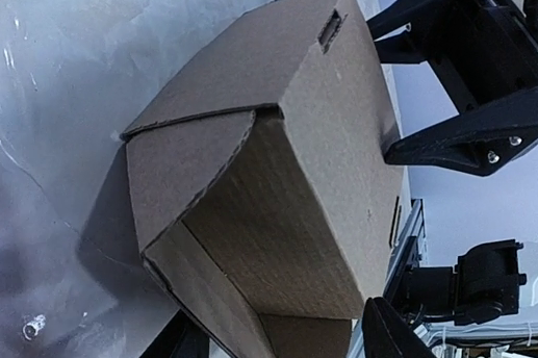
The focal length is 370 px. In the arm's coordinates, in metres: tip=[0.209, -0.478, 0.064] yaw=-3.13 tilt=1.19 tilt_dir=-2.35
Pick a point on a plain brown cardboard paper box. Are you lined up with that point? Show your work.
Plain brown cardboard paper box: pixel (265, 193)
Going straight down, the gripper lands at: (157, 295)
Gap right in the image ≈ -0.002 m
Gap up in the image ≈ 0.035 m
Image right, in the arm's axes = (cos(yaw), sin(yaw)) = (cos(-3.13), sin(-3.13)) = (-1.000, -0.012)
Image up, in the arm's axes = (-sin(yaw), cos(yaw)) = (0.012, -1.000)
Move = gap right × image right + gap up × image up = -0.002 × (-1.000, -0.012) + 0.035 × (0.012, -1.000) = (0.002, -0.035) m
Goal = tip + move = (0.209, -0.478) + (0.002, -0.035) = (0.211, -0.513) m
Length of the move = √(0.002² + (-0.035)²) = 0.035 m
Lined up (within 0.02 m)? 0.035 ≥ 0.02, so no
